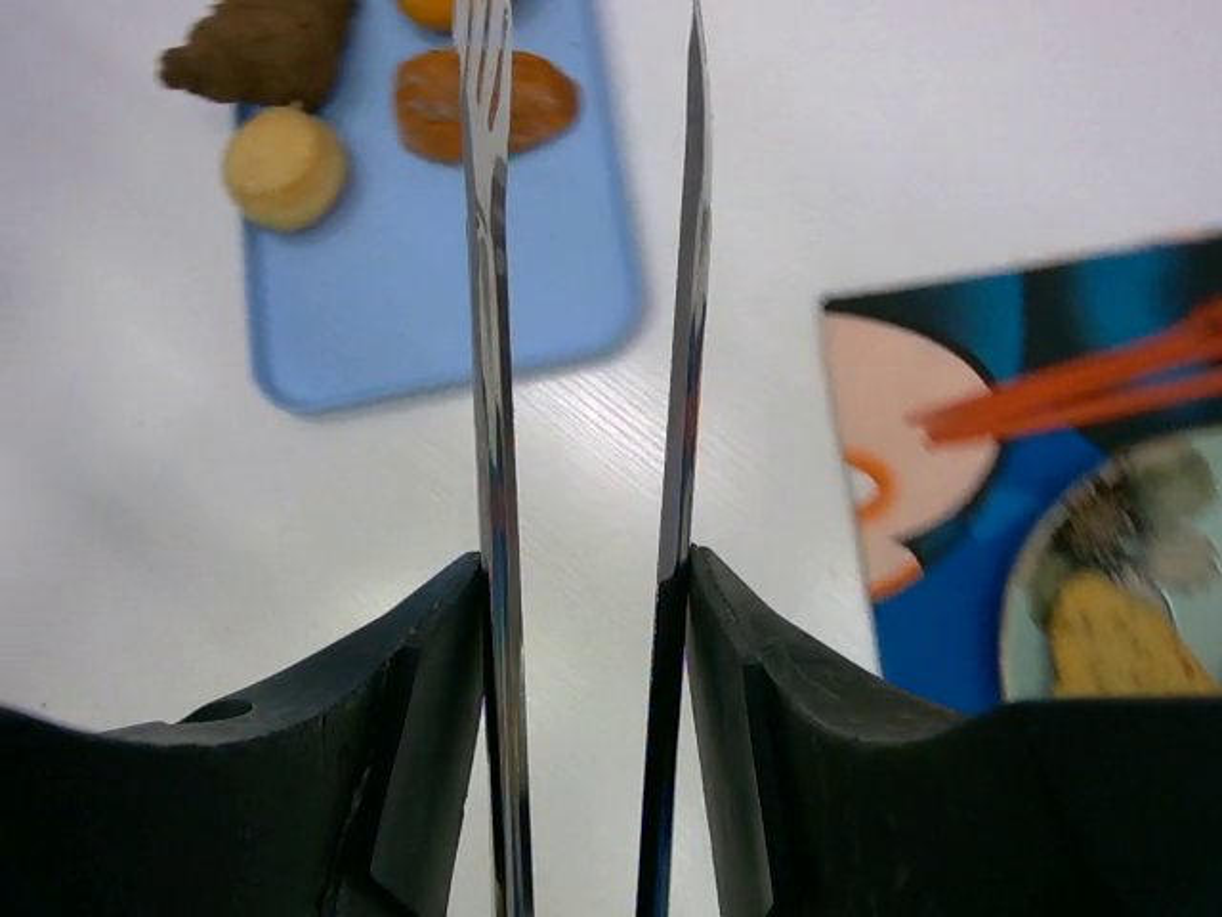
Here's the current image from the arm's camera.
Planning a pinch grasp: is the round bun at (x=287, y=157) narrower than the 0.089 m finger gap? yes
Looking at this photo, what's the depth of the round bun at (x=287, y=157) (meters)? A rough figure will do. The depth is 0.40 m.
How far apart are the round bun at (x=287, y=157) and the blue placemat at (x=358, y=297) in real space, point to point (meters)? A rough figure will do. The distance is about 0.08 m.
